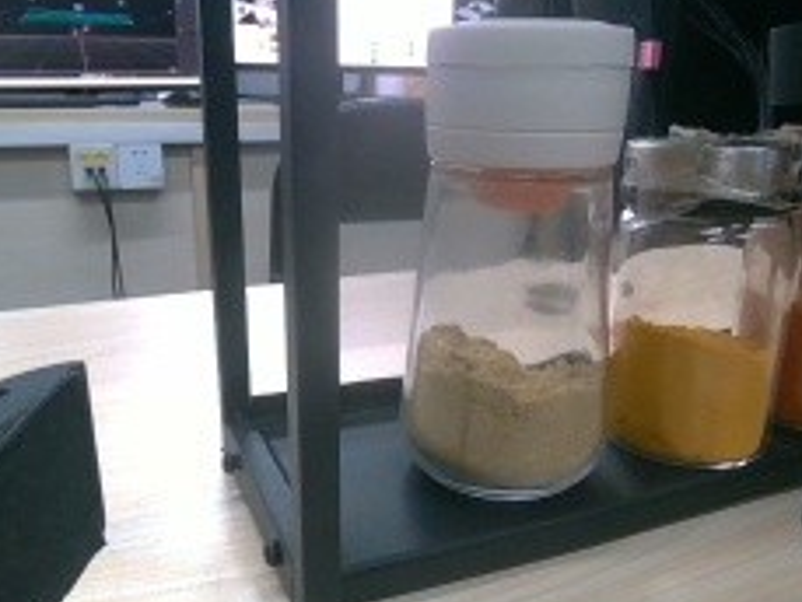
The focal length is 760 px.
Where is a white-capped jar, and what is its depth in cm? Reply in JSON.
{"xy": [530, 75], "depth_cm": 23.0}
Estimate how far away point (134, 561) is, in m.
0.265
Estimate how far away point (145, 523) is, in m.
0.291
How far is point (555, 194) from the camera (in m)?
0.250
